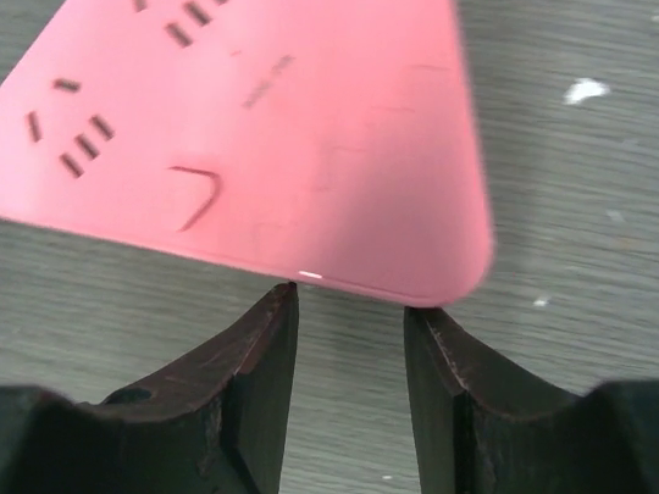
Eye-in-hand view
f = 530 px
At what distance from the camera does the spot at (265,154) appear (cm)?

12.0 cm.

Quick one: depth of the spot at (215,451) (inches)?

2.7 in.

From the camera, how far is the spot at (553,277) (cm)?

15.6 cm.

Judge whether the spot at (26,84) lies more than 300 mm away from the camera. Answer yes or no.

No.

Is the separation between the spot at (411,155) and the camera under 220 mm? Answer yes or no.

Yes.

